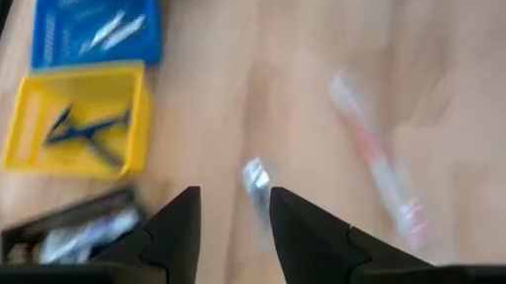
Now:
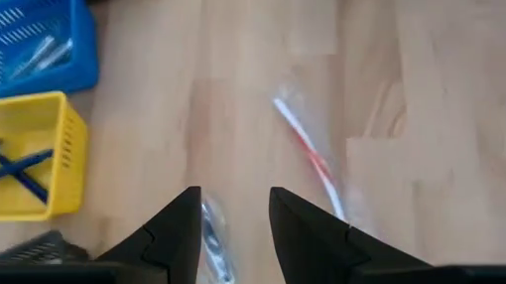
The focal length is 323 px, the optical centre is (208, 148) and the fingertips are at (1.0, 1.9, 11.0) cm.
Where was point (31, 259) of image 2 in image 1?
[97, 214]
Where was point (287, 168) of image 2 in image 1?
[338, 147]
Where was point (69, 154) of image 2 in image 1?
[138, 124]
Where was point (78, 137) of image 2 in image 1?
[144, 109]
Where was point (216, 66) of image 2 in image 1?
[273, 51]
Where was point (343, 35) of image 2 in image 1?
[396, 30]
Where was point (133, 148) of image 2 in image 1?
[193, 121]
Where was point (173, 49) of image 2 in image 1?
[233, 34]
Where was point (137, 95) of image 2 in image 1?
[198, 75]
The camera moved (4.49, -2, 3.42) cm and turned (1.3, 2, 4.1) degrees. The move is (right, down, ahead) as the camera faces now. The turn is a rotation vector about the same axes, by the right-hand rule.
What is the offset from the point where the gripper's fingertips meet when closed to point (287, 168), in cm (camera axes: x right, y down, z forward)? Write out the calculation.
Same point in image 1: (338, 147)
Lens distortion: small
Without the rotation = (338, 147) rotated by (-1.3, -2, -4.1) degrees = (325, 146)
Shift in x = 325 - 287 = 38 px
Pixels from centre = 325 - 208 = 117 px
Depth = (focal length · move right - pixels from centre · move ahead) / shift = (323 · 4.49 - 117 · 3.42) / 38 = (1450.27 - 400.14) / 38 = 1050.13 / 38 = 27.6 cm
Right of the camera = (x - centre x) · depth / focal length = (287 - 208) · 27.6 / 323 = 6.8 cm
Down from the camera = (y - centre y) · depth / focal length = (168 - 148) · 27.6 / 323 = 1.7 cm
Offset = (right, down, depth) - fingertips = (6.8, 1.7, 27.6) - (1.0, 1.9, 11.0) = (5.8, -0.2, 16.6) cm
Would closing now pinch that exact spot? no
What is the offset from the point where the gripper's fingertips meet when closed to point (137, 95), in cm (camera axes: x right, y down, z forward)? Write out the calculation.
Same point in image 1: (198, 75)
Lens distortion: small
Without the rotation = (198, 75) rotated by (-1.3, -2, -4.1) degrees = (182, 84)
Shift in x = 182 - 137 = 45 px
Pixels from centre = 182 - 208 = -26 px
Depth = (focal length · move right - pixels from centre · move ahead) / shift = (323 · 4.49 - (-26) · 3.42) / 45 = (1450.27 - (-88.92)) / 45 = 1539.19 / 45 = 34.2 cm
Right of the camera = (x - centre x) · depth / focal length = (137 - 208) · 34.2 / 323 = -7.5 cm
Down from the camera = (y - centre y) · depth / focal length = (95 - 148) · 34.2 / 323 = -5.6 cm
Offset = (right, down, depth) - fingertips = (-7.5, -5.6, 34.2) - (1.0, 1.9, 11.0) = (-8.5, -7.5, 23.2) cm
Would closing now pinch that exact spot? no
